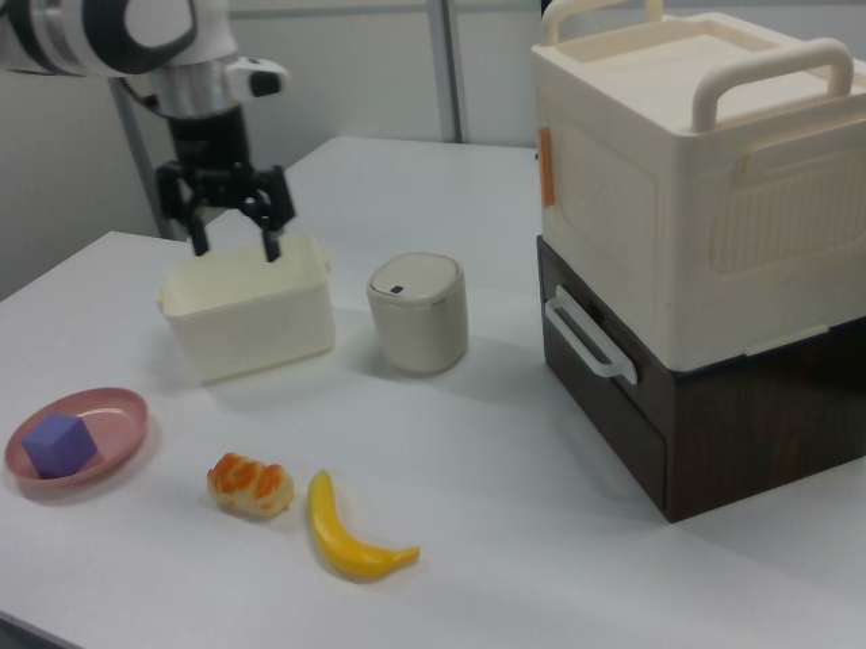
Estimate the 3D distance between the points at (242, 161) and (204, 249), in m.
0.135
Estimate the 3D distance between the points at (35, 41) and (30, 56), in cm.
2.4
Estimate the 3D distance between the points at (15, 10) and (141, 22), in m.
0.111
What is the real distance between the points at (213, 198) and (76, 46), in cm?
22.3
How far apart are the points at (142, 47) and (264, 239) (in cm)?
24.4
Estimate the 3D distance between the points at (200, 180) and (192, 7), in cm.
18.2
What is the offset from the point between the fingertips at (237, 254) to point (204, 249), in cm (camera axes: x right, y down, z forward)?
-4.0, -0.7, 1.4
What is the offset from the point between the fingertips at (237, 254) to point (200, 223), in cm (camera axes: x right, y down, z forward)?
-4.2, -3.5, 0.3
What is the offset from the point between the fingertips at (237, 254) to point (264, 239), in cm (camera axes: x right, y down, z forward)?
3.8, -1.3, -3.7
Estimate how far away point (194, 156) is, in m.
0.818
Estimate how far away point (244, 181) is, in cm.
84.6
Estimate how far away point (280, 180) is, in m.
0.853
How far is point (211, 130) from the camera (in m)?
0.807
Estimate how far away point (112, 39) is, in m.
0.673
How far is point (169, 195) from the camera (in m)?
0.887
